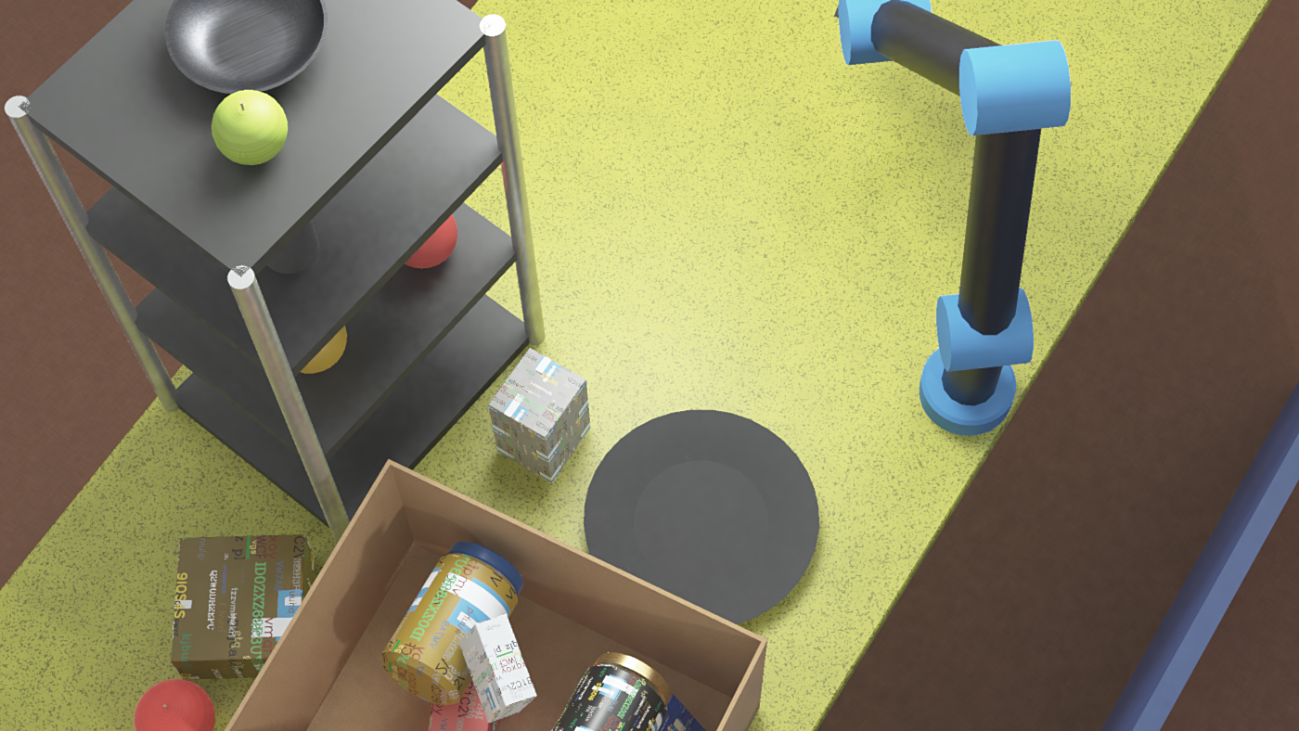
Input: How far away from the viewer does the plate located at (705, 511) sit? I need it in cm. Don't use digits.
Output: Two hundred twenty-four centimetres.
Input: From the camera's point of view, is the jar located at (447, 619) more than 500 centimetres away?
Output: No.
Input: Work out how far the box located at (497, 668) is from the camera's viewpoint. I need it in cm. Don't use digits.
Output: One hundred ninety-three centimetres.
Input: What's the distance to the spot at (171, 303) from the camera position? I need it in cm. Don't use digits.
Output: Two hundred twelve centimetres.
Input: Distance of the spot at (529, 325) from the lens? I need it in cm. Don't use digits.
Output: Two hundred twenty-eight centimetres.
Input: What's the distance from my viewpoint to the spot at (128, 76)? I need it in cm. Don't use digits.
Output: One hundred seventy-eight centimetres.
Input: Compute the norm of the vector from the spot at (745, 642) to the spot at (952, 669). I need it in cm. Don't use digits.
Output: One hundred twenty-two centimetres.
